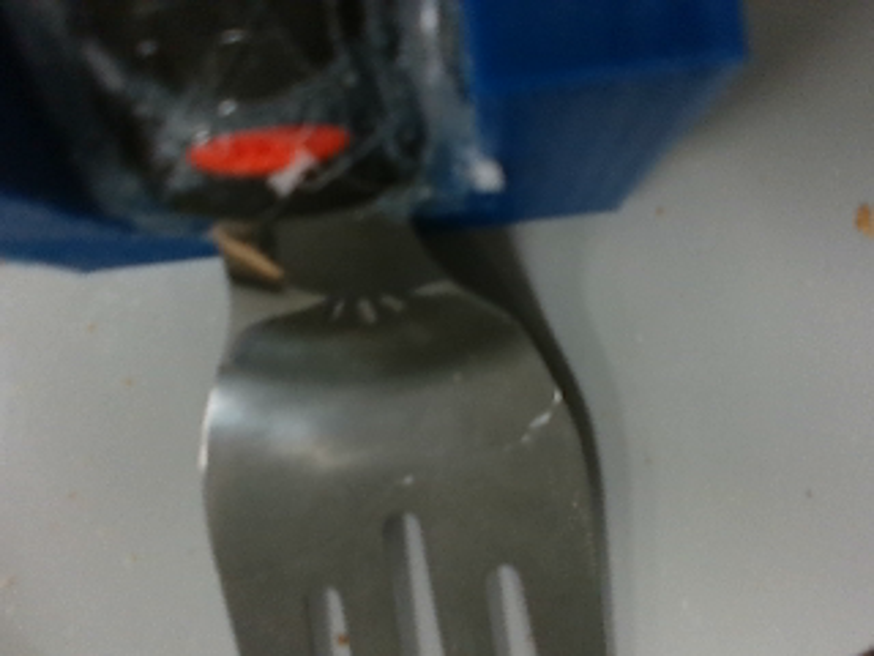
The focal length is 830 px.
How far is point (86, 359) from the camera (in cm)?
9.1
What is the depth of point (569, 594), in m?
0.095
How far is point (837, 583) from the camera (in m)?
0.098
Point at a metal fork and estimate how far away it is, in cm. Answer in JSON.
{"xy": [386, 403], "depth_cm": 8.7}
